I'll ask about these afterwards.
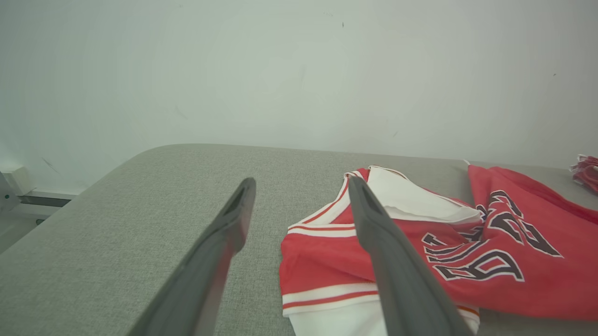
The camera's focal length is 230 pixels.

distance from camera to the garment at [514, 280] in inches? 6.8 inches
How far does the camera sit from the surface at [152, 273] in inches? 8.0 inches
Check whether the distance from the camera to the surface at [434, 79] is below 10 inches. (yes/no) No
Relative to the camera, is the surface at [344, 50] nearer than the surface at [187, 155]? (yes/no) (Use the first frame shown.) No
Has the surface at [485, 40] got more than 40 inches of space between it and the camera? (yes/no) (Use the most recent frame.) No
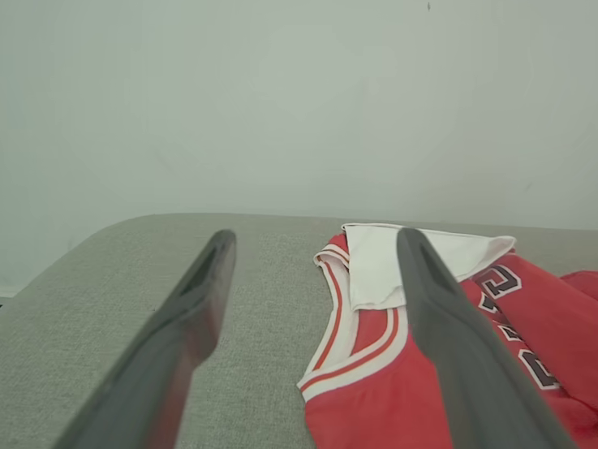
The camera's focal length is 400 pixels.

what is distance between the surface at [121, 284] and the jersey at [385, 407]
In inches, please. 10.3 inches
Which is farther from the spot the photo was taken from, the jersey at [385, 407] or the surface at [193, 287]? The jersey at [385, 407]
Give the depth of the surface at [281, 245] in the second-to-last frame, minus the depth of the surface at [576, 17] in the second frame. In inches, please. -10.6 inches
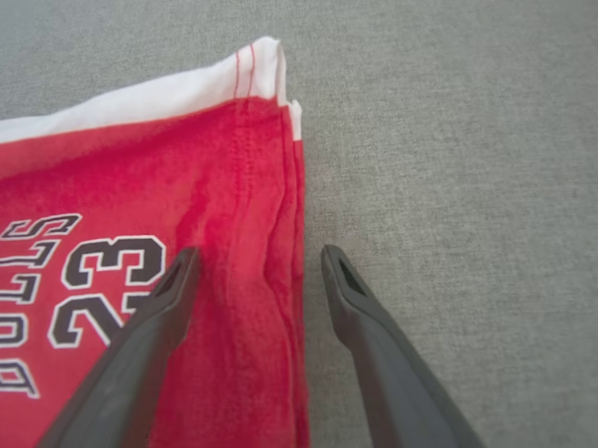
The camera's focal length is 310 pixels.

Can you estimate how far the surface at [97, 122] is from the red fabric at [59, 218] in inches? 1.6 inches
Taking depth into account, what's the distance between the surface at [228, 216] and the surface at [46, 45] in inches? 7.3 inches
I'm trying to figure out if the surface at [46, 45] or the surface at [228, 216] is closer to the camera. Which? The surface at [228, 216]
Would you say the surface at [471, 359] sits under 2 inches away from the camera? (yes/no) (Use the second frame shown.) No
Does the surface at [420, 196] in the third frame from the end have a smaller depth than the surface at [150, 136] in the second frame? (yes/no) Yes
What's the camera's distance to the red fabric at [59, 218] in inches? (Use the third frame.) 4.2 inches
